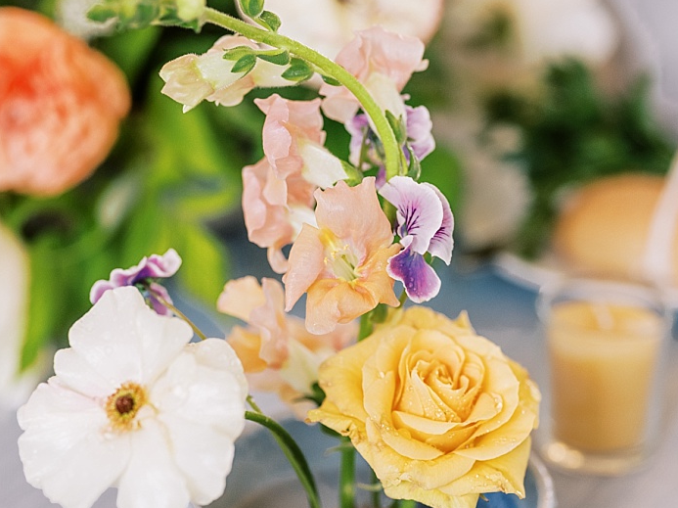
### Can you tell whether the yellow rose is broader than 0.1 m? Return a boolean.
False

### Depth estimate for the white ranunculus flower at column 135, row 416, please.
0.518 m, roughly.

